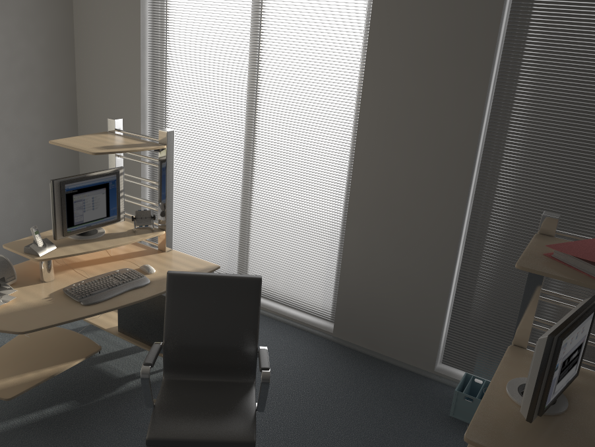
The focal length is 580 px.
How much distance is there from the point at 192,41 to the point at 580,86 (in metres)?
2.89

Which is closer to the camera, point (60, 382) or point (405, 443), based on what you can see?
point (405, 443)

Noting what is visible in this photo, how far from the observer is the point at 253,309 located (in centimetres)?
299

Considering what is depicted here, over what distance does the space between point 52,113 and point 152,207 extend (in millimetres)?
1839

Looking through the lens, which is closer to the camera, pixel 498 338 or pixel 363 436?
pixel 363 436

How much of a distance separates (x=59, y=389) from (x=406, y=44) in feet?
10.0

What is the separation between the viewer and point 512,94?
3.48 metres

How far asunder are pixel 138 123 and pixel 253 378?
2.78 meters

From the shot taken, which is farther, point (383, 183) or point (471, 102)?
point (383, 183)

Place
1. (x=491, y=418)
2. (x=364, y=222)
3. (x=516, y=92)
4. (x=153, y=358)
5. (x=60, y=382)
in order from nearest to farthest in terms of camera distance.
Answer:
(x=491, y=418), (x=153, y=358), (x=516, y=92), (x=60, y=382), (x=364, y=222)

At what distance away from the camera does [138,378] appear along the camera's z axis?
3826mm

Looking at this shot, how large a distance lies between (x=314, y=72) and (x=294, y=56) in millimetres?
189

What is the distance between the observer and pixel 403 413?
3.74 meters

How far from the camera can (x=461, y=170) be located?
12.1ft

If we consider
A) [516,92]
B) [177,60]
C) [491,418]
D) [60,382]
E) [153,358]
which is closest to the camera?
[491,418]

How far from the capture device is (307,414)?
12.0 feet

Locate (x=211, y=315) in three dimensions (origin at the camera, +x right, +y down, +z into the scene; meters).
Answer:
(-0.44, 0.47, 2.97)

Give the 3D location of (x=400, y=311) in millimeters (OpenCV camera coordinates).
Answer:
(727, 618, 4150)

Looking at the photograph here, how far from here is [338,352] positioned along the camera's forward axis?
4339 mm

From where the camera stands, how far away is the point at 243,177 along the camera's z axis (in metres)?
4.66

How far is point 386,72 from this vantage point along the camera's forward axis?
3759 mm

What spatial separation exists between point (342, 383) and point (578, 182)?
1951 millimetres

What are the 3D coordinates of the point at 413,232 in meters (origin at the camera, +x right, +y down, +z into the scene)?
(0.78, 0.06, 3.95)
